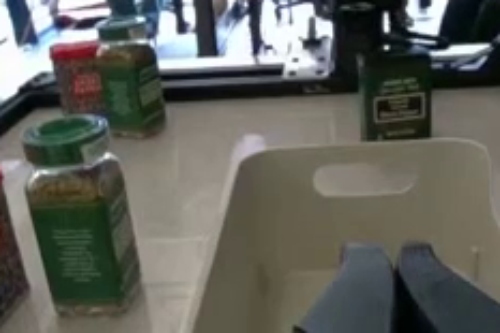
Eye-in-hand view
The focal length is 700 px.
Would the horizontal pixel coordinate of the centre be larger than that of the green-capped jar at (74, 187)?
=> yes
Suppose the image is mirrored so that its top and bottom trade places. Is the green-capped jar then on the right or left side?
=> left
